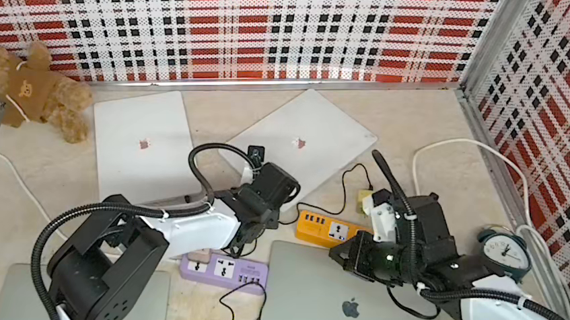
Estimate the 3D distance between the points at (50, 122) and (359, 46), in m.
0.77
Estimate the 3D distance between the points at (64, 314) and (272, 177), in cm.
35.8
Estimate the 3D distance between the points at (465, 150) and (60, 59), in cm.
97.8
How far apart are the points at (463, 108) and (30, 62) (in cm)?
104.0
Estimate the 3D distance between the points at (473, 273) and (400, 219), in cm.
11.5
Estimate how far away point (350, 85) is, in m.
1.32
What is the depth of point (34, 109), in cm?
112.2
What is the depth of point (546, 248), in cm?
99.4
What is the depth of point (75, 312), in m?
0.53
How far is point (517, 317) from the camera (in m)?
0.53
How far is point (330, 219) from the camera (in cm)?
97.5
